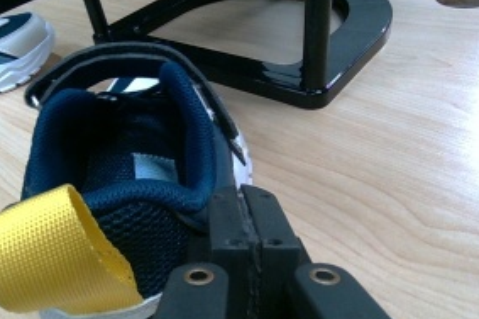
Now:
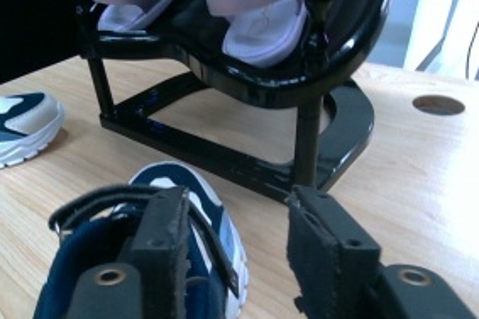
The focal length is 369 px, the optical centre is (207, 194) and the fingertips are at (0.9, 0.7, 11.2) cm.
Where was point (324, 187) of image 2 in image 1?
[337, 85]
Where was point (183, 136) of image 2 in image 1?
[182, 48]
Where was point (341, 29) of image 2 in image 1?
out of view
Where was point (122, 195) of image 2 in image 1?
[103, 58]
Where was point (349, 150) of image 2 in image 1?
[364, 48]
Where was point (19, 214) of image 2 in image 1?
[14, 136]
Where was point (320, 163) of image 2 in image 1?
[332, 62]
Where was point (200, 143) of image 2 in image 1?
[201, 53]
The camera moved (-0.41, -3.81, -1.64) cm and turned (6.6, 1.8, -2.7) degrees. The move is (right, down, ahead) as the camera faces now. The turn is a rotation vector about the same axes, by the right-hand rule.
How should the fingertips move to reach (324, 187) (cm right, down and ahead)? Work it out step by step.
In image 1: (337, 85)
Lens distortion: small
Without the rotation = (337, 85) rotated by (-6.6, -1.8, 2.7) degrees = (325, 136)
Disparity in y = 136 - 187 = -51 px
Pixels from centre = 136 - 194 = -58 px
Depth = (focal length * move down - pixels from centre * move ahead) / disparity = (369 * (-3.81) - (-58) * (-1.64)) / (-51) = (-1405.89 - 95.12) / (-51) = -1501.01 / (-51) = 29.4 cm
Right of the camera = (x - centre x) * depth / focal length = (324 - 207) * 29.4 / 369 = 9.3 cm
Down from the camera = (y - centre y) * depth / focal length = (187 - 194) * 29.4 / 369 = -0.6 cm
From the fingertips = (right, down, depth) - fingertips = (9.3, -0.6, 29.4) - (0.9, 0.7, 11.2) = (8.4, -1.3, 18.2) cm
Between the fingers? no
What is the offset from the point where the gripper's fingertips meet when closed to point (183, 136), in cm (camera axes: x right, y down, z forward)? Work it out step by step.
In image 1: (182, 48)
Lens distortion: small
Without the rotation = (182, 48) rotated by (-6.6, -1.8, 2.7) degrees = (177, 94)
Disparity in y = 94 - 136 = -42 px
Pixels from centre = 94 - 194 = -100 px
Depth = (focal length * move down - pixels from centre * move ahead) / disparity = (369 * (-3.81) - (-100) * (-1.64)) / (-42) = (-1405.89 - 164) / (-42) = -1569.89 / (-42) = 37.4 cm
Right of the camera = (x - centre x) * depth / focal length = (183 - 207) * 37.4 / 369 = -2.4 cm
Down from the camera = (y - centre y) * depth / focal length = (136 - 194) * 37.4 / 369 = -5.9 cm
From the fingertips = (right, down, depth) - fingertips = (-2.4, -5.9, 37.4) - (0.9, 0.7, 11.2) = (-3.3, -6.6, 26.2) cm
Between the fingers? no
